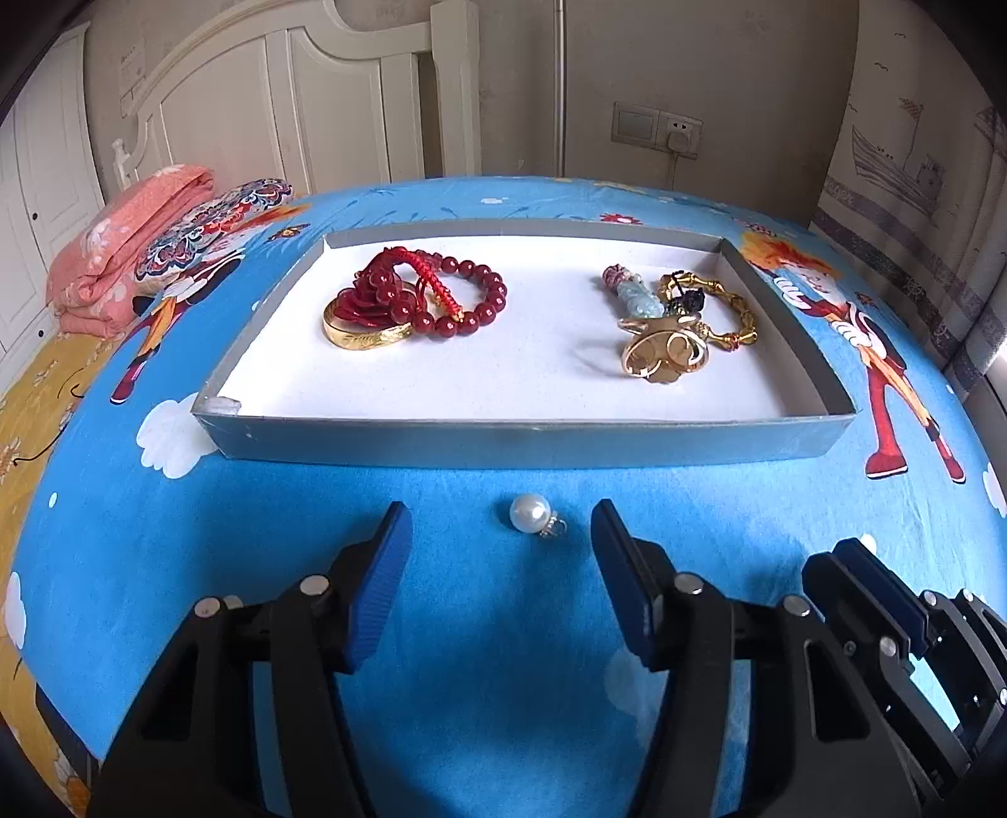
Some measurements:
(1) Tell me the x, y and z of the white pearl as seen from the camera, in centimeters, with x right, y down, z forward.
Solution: (0.9, 3.1, 12.4)
